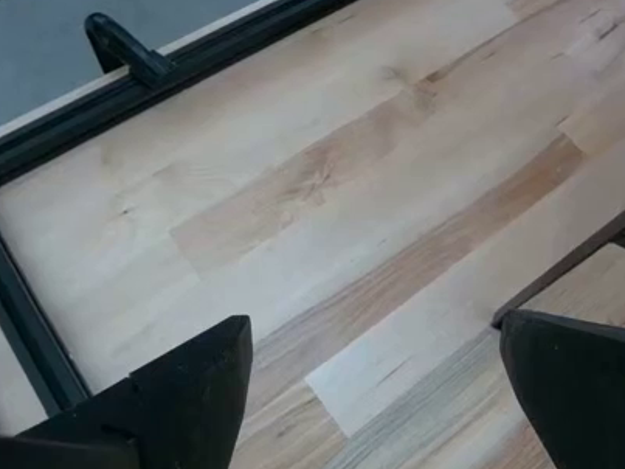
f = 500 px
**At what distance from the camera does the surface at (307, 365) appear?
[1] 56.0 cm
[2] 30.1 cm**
[2] 30.1 cm

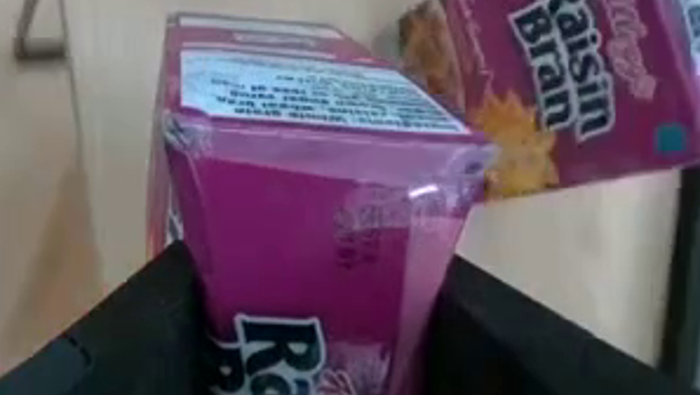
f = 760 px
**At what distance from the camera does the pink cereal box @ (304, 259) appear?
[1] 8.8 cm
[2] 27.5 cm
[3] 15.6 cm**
[1] 8.8 cm

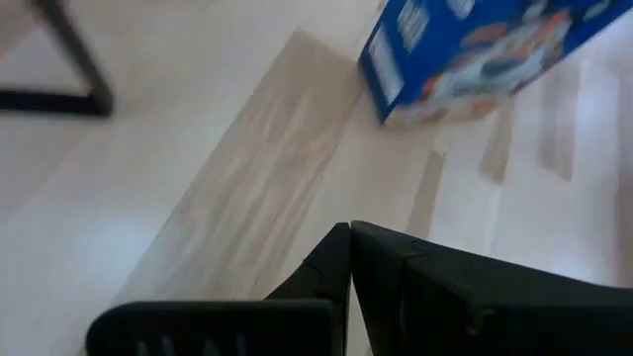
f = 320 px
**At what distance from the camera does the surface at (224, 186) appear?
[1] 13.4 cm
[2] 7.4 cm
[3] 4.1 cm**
[1] 13.4 cm

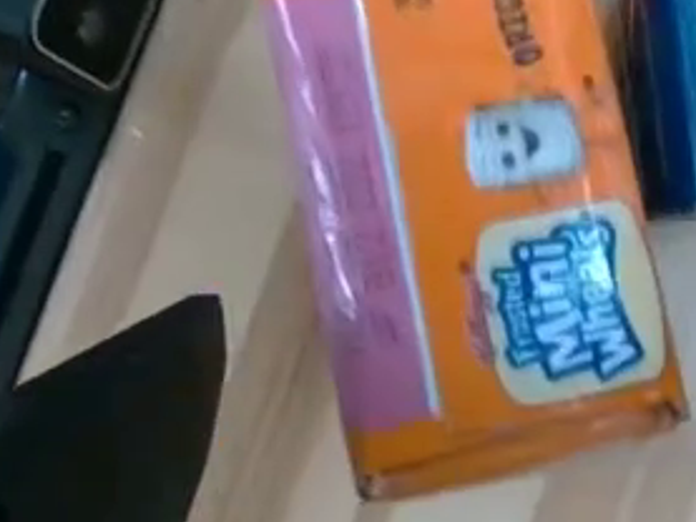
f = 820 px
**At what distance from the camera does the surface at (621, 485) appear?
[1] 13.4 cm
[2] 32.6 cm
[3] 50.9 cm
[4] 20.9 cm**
[4] 20.9 cm

